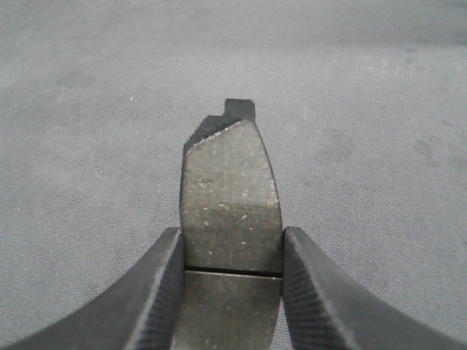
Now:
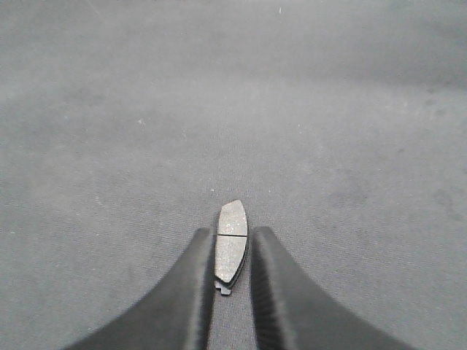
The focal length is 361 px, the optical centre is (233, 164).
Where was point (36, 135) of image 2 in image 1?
[32, 119]
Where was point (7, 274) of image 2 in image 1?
[17, 246]
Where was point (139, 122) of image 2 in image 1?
[131, 99]
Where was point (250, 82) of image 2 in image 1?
[236, 54]
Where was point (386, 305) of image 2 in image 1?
[371, 246]
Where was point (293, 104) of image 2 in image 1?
[278, 72]
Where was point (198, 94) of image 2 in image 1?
[185, 69]
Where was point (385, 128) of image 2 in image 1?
[367, 88]
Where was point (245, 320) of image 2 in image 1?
hidden
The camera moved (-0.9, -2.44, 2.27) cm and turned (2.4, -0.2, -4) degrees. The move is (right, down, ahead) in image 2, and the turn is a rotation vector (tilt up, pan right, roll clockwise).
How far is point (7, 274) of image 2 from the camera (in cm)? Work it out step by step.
In image 1: (17, 246)
Lens distortion: small
Corrected for the turn = (17, 246) rotated by (-2.4, 0.2, 4) degrees = (11, 246)
Shift in y = 246 - 274 = -28 px
Pixels from centre = 246 - 164 = 82 px
Depth = (focal length * move down - pixels from centre * move ahead) / shift = (361 * (-2.44) - 82 * 2.27) / (-28) = (-880.84 - 186.14) / (-28) = -1066.98 / (-28) = 38.1 cm
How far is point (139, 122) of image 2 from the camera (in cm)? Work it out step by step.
In image 1: (131, 99)
Lens distortion: small
Corrected for the turn = (131, 99) rotated by (-2.4, 0.2, 4) degrees = (137, 108)
Shift in y = 108 - 122 = -14 px
Pixels from centre = 108 - 164 = -56 px
Depth = (focal length * move down - pixels from centre * move ahead) / shift = (361 * (-2.44) - (-56) * 2.27) / (-14) = (-880.84 - (-127.12)) / (-14) = -753.72 / (-14) = 53.8 cm
